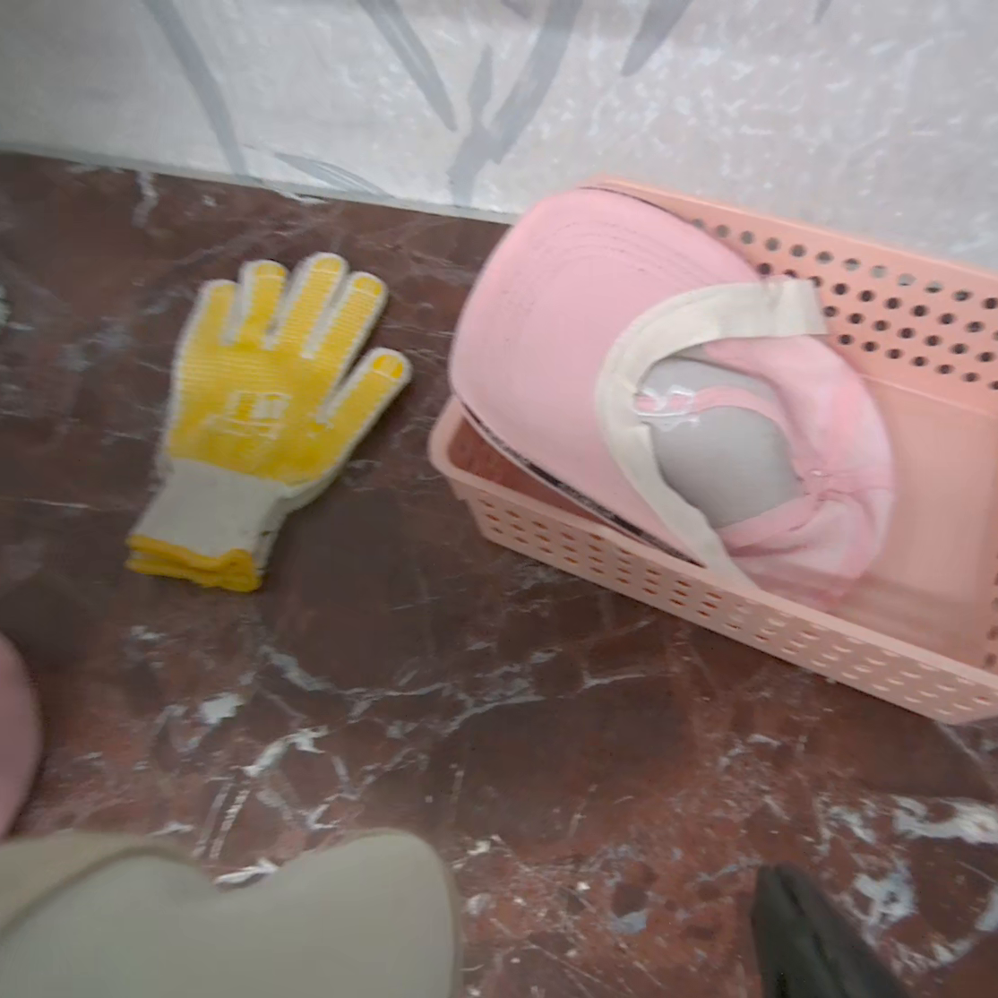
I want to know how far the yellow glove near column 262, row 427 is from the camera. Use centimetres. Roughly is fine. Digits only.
38
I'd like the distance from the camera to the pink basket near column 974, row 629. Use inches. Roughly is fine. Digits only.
12
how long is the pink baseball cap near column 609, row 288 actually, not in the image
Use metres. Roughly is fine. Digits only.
0.25
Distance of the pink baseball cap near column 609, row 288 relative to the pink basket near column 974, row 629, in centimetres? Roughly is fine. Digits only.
25
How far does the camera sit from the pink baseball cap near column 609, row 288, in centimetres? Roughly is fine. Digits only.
32
